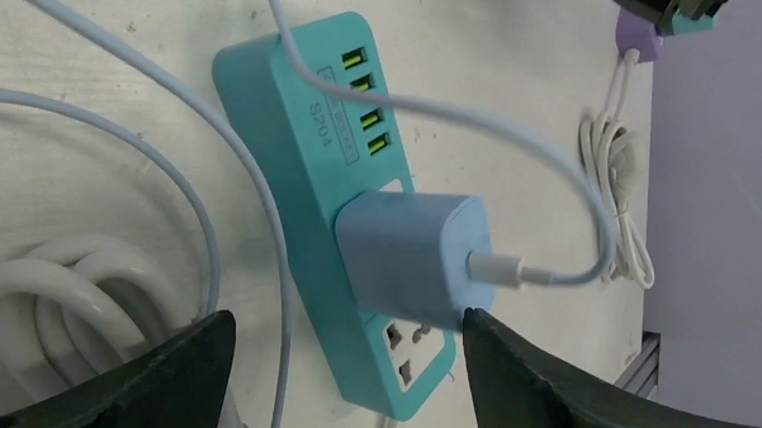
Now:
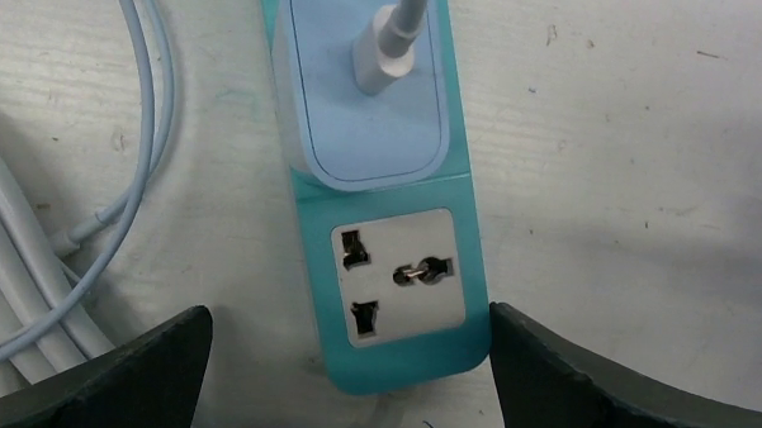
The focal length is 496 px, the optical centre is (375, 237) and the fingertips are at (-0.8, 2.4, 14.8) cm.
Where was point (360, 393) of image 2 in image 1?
[406, 419]
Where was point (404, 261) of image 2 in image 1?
[415, 328]
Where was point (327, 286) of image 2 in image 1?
[386, 364]
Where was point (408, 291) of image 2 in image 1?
[420, 344]
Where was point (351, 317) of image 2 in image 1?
[399, 375]
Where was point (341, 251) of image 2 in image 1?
[388, 340]
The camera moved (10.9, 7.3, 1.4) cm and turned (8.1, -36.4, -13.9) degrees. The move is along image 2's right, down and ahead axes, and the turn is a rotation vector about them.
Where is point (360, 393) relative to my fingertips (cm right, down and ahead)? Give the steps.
Match in image 1: (406, 419)
Lens distortion: small
Corrected for the turn = (406, 419) rotated by (-8.1, 36.4, 13.9) degrees = (724, 619)
Shift in x = 724 - 360 = 364 px
Pixels from centre = 724 - 375 = 349 px
Depth = (focal length × move right - pixels from centre × move ahead) / shift = (496 × 10.9 - 349 × 1.4) / 364 = (5406.4 - 488.6) / 364 = 4917.8 / 364 = 13.5 cm
Right of the camera = (x - centre x) × depth / focal length = (360 - 375) × 13.5 / 496 = -0.4 cm
Down from the camera = (y - centre y) × depth / focal length = (393 - 237) × 13.5 / 496 = 4.2 cm
Offset = (right, down, depth) - fingertips = (-0.4, 4.2, 13.5) - (-0.8, 2.4, 14.8) = (0.4, 1.8, -1.3) cm
Between the fingers? yes
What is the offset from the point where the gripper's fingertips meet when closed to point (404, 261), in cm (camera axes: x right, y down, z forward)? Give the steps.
Match in image 1: (415, 328)
Lens distortion: small
Corrected for the turn = (415, 328) rotated by (-8.1, 36.4, 13.9) degrees = (767, 503)
Shift in x = 767 - 404 = 363 px
Pixels from centre = 767 - 375 = 392 px
Depth = (focal length × move right - pixels from centre × move ahead) / shift = (496 × 10.9 - 392 × 1.4) / 363 = (5406.4 - 548.8) / 363 = 4857.6 / 363 = 13.4 cm
Right of the camera = (x - centre x) × depth / focal length = (404 - 375) × 13.4 / 496 = 0.8 cm
Down from the camera = (y - centre y) × depth / focal length = (261 - 237) × 13.4 / 496 = 0.6 cm
Offset = (right, down, depth) - fingertips = (0.8, 0.6, 13.4) - (-0.8, 2.4, 14.8) = (1.6, -1.8, -1.4) cm
Between the fingers? no
